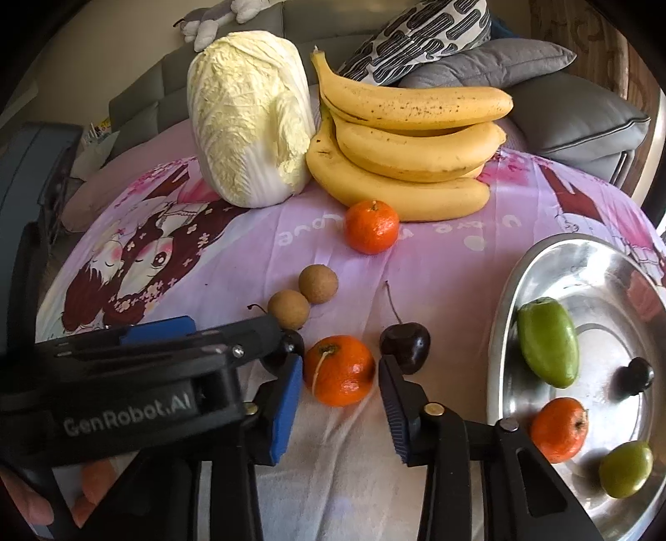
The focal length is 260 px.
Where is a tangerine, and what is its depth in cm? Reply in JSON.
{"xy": [338, 367], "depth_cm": 11.5}
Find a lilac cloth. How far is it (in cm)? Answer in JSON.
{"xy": [341, 483], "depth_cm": 10.2}
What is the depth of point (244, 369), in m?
0.147
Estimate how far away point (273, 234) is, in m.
0.208
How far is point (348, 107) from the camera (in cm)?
15.9
